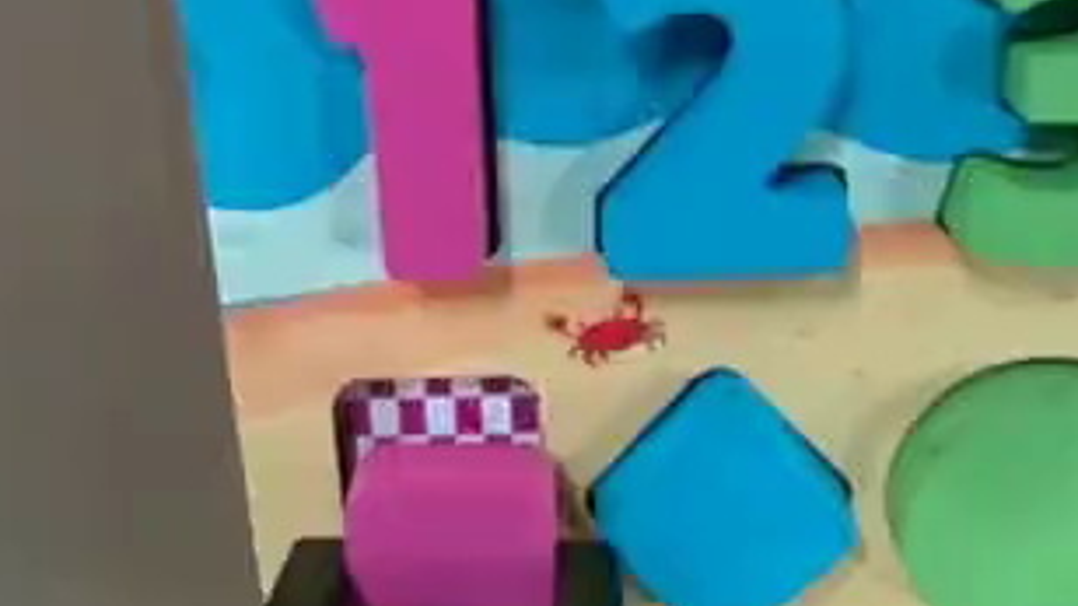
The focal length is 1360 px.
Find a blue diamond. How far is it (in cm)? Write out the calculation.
Pixel: (722, 513)
Edges: (644, 430), (804, 591)
Apparent span = √((804 - 644)² + (591 - 430)²) = 227 px
Real span ≈ 2.7 cm
Distance = focal length · real span / apparent span = 1360 · 2.7 / 227 = 16.2 cm
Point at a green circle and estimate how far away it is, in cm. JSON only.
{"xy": [1041, 485], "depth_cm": 15.0}
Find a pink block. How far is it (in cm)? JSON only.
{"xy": [449, 523], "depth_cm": 14.1}
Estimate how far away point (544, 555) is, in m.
0.142
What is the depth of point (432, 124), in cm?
13.8
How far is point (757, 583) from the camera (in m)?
0.154
